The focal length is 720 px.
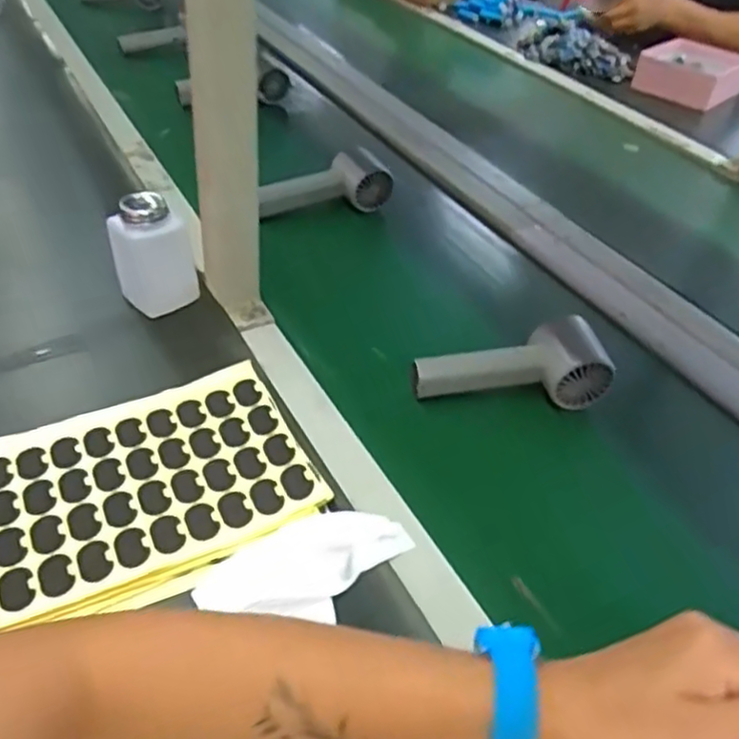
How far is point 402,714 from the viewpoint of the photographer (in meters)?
0.311

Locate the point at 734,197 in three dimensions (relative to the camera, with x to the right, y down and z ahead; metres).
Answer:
(0.492, -0.231, 0.949)

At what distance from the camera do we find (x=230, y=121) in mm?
533

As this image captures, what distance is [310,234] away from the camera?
782 mm

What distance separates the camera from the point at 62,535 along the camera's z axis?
1.492 ft

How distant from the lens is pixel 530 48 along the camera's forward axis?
130.8cm

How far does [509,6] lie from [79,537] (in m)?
1.414

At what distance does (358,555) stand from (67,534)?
18.4 cm

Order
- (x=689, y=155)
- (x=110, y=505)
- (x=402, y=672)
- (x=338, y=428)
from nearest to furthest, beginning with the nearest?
(x=402, y=672) < (x=110, y=505) < (x=338, y=428) < (x=689, y=155)

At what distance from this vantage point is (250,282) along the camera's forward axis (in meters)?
0.645

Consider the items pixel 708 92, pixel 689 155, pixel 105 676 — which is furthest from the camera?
pixel 708 92

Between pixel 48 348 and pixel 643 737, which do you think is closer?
pixel 643 737

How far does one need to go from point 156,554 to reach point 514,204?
1.917 ft

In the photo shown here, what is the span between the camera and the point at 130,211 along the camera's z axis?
0.587 m

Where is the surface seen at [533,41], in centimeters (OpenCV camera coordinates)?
(31.0, -62.0, 133.4)

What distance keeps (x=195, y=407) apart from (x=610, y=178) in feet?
2.582

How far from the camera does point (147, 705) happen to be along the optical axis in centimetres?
28.6

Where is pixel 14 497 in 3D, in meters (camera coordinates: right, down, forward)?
(-0.231, 0.083, 0.474)

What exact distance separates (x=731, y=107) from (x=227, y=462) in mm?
1224

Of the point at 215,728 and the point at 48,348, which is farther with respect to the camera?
the point at 48,348

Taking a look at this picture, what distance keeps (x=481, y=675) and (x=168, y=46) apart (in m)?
1.110

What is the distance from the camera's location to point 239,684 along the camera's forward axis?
0.299 meters

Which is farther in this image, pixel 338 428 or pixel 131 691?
pixel 338 428
